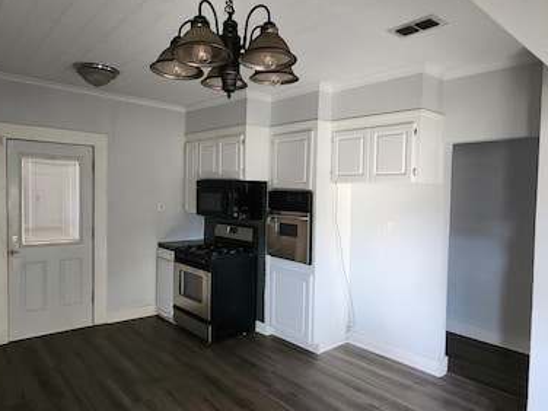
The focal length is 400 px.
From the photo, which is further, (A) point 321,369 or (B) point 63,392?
(A) point 321,369

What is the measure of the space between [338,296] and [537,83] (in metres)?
2.43

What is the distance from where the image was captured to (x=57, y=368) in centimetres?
338

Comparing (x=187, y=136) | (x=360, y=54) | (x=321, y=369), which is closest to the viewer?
(x=360, y=54)

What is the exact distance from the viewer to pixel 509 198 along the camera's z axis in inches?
160

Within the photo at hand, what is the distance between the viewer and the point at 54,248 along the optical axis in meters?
4.04

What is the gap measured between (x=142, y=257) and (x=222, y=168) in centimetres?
144

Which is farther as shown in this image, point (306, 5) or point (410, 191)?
point (410, 191)

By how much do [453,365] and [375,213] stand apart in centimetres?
154

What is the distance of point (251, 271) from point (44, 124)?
2574mm

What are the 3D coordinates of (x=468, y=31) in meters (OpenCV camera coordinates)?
(1.17, -1.05, 2.48)

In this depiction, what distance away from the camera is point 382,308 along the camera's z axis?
3.89m

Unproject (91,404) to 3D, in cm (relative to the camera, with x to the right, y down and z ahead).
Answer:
(-133, 144, 286)

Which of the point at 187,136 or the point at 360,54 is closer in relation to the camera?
the point at 360,54

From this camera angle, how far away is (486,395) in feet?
10.5

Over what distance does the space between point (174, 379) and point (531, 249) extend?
3494 millimetres

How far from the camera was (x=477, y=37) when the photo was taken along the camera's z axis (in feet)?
8.42

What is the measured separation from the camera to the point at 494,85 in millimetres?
3052

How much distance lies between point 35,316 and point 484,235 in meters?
4.66

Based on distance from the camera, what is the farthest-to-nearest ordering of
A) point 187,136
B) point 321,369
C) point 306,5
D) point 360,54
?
point 187,136, point 321,369, point 360,54, point 306,5

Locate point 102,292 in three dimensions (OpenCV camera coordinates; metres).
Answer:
(-1.89, 0.96, 4.36)

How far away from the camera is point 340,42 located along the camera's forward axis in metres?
2.76

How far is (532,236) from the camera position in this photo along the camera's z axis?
3924mm
